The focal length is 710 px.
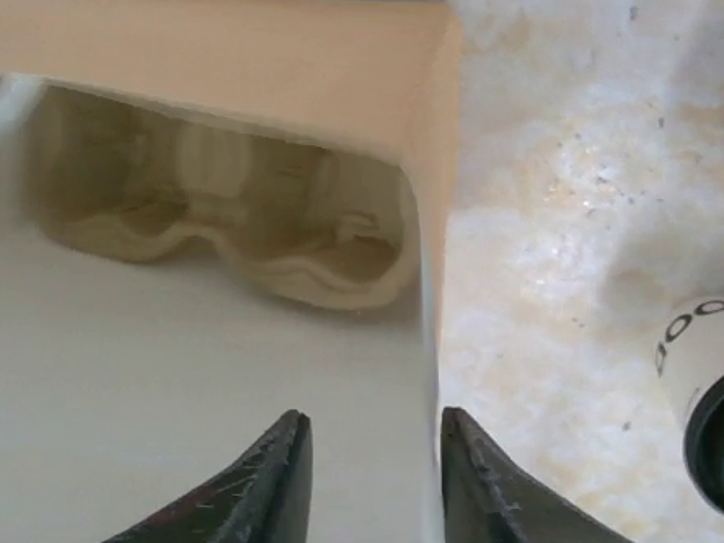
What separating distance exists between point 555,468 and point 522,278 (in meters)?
0.132

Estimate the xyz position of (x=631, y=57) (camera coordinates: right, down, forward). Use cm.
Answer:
(13.6, -10.7, 35.7)

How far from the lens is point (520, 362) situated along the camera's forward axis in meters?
0.417

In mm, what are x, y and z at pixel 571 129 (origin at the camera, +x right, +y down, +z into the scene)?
(110, -74, 371)

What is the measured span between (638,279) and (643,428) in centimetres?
9.8

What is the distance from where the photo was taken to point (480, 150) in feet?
1.242

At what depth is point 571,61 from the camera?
0.360 meters

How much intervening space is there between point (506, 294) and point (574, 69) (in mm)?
126

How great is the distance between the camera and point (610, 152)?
37.2 cm

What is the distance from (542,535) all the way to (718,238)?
0.353 metres

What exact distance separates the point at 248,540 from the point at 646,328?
36.7 cm

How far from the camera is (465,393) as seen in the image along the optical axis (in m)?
0.426

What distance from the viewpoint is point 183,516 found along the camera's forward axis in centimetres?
8.6

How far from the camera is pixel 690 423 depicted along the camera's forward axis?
1.000ft

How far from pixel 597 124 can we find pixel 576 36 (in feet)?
0.149

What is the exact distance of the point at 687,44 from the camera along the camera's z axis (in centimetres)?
35.2

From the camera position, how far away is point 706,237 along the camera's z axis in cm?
38.2

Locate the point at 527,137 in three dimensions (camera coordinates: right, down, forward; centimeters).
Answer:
(8.8, -7.0, 37.4)
